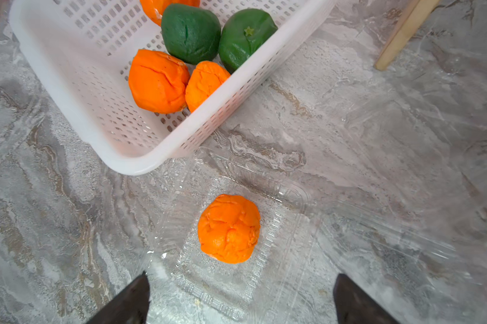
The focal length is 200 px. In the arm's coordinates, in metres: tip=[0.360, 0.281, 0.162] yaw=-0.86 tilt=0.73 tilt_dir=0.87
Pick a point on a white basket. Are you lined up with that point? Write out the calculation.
White basket: at (127, 163)
Spot straight below the gripper: (256, 252)
Error right in the image ~ -0.098 m
Error up in the image ~ 0.071 m
Image right, in the arm's axes = (cos(yaw), sin(yaw)) = (cos(-0.86), sin(-0.86)) = (0.652, -0.758)
Image up, in the arm's axes = (-sin(yaw), cos(yaw)) = (0.758, 0.652)
Move = error right * image right + error up * image up = -0.098 * (0.652, -0.758) + 0.071 * (0.758, 0.652) = (-0.010, 0.121) m
Target = tip + move = (0.360, 0.281) + (-0.010, 0.121) = (0.350, 0.402) m
Length of the move = sqrt((-0.010)**2 + 0.121**2) = 0.121 m
Lined up (within 0.02 m)? 0.121 >= 0.02, so no
